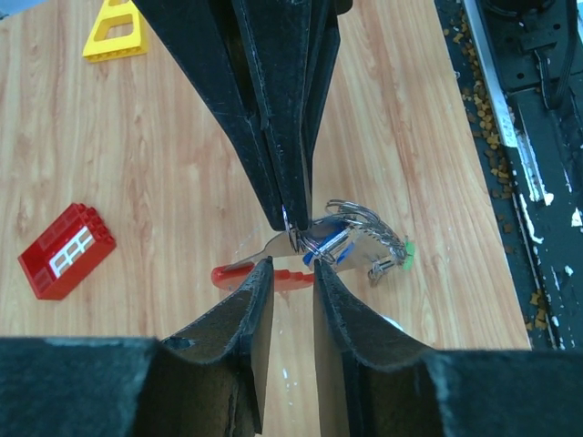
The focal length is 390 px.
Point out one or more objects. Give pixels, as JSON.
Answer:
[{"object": "keys", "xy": [382, 258]}]

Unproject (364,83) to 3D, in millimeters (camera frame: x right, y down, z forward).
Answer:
(77, -142, 413)

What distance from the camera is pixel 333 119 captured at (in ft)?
1.36

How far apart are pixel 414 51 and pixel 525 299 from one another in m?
0.26

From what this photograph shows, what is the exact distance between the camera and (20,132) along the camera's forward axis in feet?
1.85

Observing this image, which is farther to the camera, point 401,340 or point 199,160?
point 199,160

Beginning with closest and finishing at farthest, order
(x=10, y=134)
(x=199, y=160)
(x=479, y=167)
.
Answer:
(x=479, y=167)
(x=199, y=160)
(x=10, y=134)

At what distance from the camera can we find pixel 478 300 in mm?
332

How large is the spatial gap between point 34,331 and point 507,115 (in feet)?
1.88

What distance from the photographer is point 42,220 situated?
511 millimetres

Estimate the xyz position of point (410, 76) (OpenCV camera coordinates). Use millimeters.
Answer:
(121, -144, 399)

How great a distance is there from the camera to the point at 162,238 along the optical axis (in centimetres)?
44.6

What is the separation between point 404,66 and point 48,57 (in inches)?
20.29

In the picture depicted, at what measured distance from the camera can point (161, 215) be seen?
1.489ft

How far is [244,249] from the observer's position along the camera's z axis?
1.349 feet

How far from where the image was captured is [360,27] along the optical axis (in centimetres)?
43.1

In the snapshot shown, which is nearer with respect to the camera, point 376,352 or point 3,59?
point 376,352

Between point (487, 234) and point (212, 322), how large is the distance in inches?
12.50
